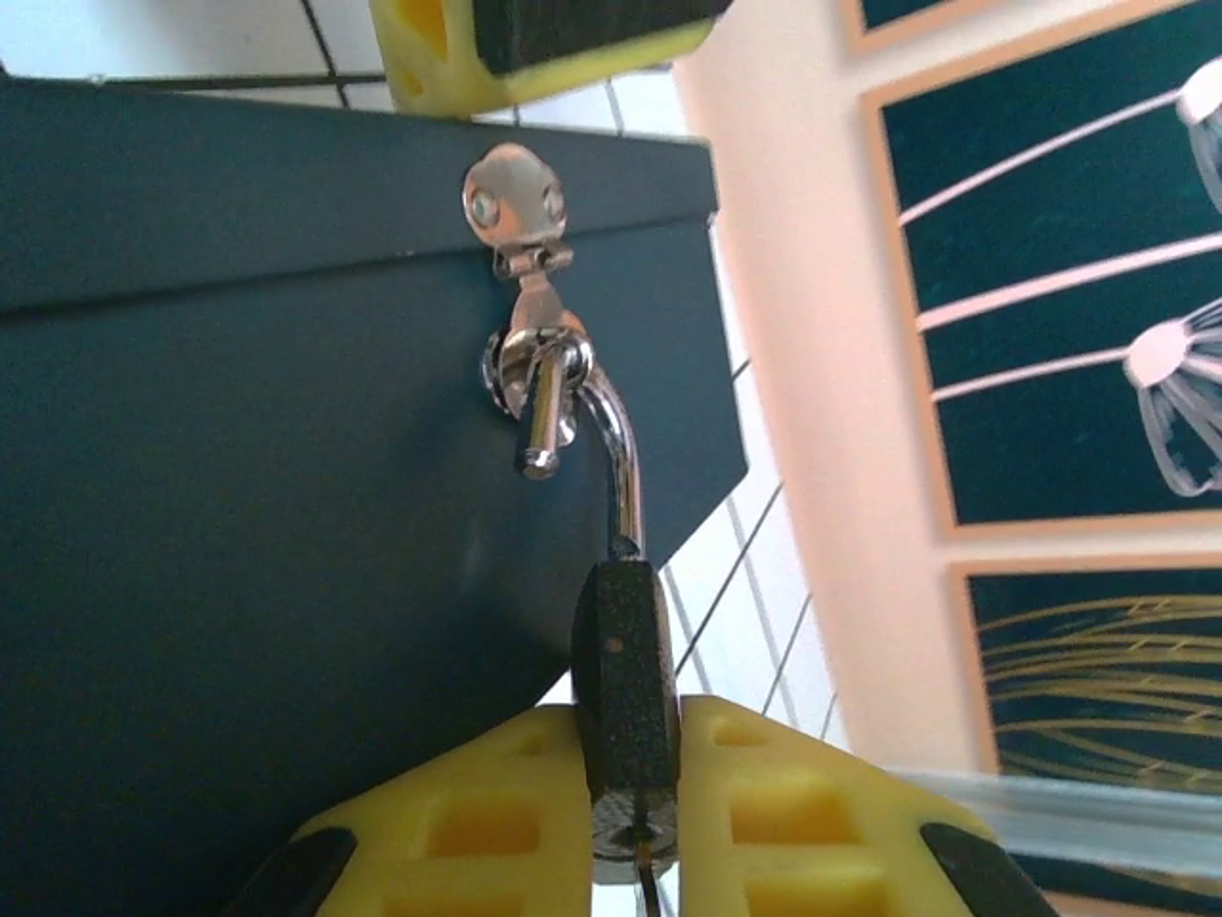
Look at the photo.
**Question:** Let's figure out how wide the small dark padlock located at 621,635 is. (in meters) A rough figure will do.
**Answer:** Looks like 0.01 m.

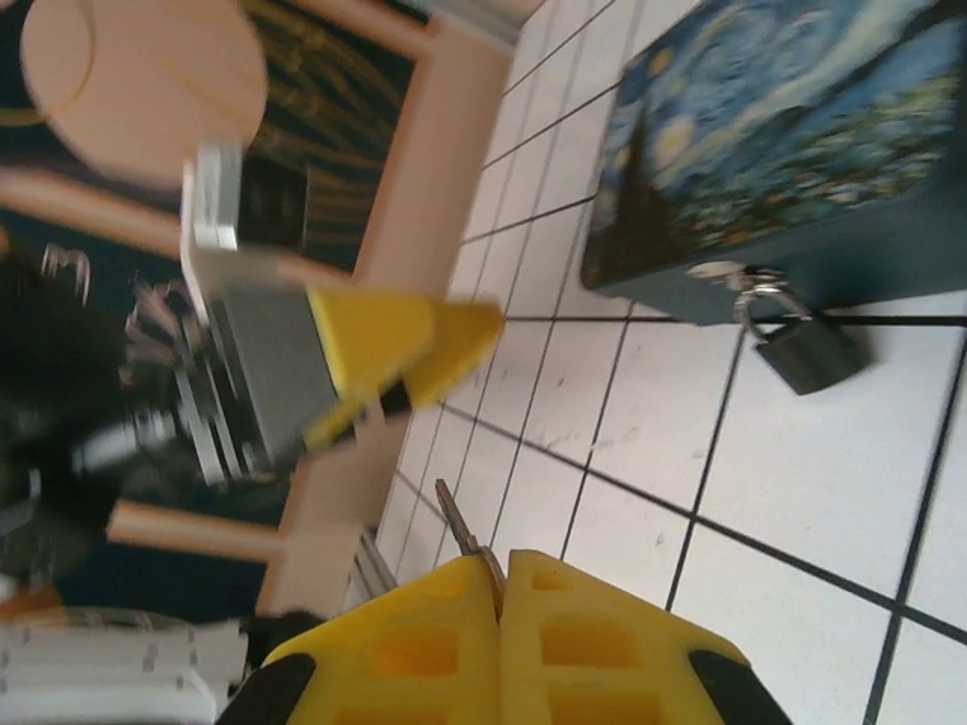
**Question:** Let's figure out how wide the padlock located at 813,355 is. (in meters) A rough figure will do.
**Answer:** Looks like 0.03 m.

